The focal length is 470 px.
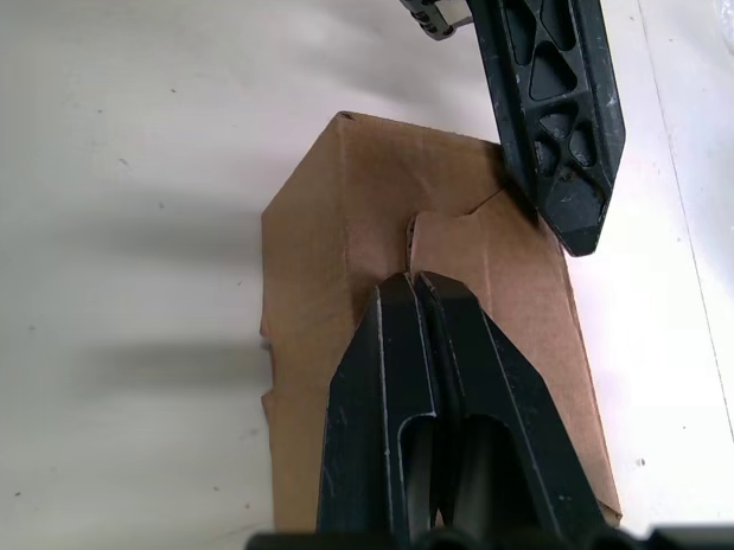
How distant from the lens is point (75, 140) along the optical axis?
13.7 cm

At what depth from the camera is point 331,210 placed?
104 millimetres

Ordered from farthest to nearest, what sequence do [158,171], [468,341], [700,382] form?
1. [700,382]
2. [158,171]
3. [468,341]

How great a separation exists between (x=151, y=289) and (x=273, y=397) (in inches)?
1.87

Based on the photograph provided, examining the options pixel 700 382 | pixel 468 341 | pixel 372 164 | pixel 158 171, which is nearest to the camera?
pixel 468 341

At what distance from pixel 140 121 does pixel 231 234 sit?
0.150 feet

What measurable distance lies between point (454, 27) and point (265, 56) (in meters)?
0.070

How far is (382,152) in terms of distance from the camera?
0.105 meters

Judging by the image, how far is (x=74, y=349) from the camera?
0.123m

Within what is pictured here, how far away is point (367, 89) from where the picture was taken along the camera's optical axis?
0.626 ft

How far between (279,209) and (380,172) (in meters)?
0.044

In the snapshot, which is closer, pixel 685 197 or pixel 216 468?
pixel 216 468

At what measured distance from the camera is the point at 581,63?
0.368 feet

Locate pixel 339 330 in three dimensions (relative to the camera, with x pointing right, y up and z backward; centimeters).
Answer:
(-0.6, -1.2, -9.7)

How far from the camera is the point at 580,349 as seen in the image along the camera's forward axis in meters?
0.121

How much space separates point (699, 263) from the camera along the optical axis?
28.1 centimetres

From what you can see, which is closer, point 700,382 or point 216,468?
point 216,468

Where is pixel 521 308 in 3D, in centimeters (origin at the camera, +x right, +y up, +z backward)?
(3.8, -0.8, -11.4)

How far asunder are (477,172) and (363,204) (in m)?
0.035

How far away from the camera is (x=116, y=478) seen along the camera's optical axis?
119 millimetres

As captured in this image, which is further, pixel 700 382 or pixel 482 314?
pixel 700 382

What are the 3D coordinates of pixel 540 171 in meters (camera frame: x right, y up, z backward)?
(0.045, 0.027, -0.120)
